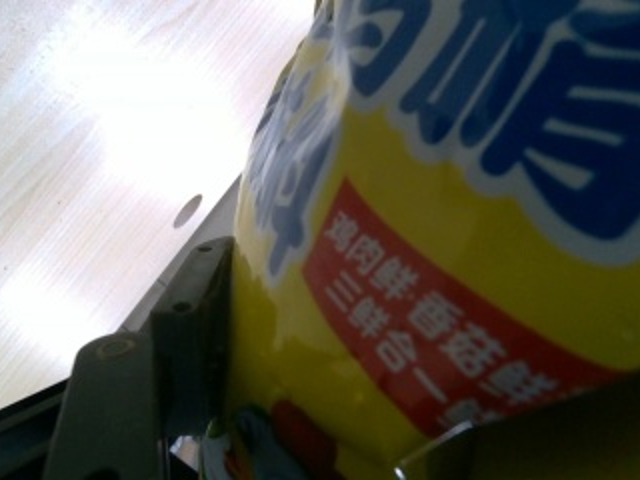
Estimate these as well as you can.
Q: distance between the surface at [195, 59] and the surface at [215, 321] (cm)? 25.7 cm
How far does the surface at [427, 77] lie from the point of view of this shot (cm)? Its depth is about 5.2 cm.
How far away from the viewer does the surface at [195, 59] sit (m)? About 0.292 m from the camera.
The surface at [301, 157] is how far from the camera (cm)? 6.7 cm from the camera.
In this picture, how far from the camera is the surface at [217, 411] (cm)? About 8.6 cm from the camera.
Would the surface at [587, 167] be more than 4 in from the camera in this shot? No.
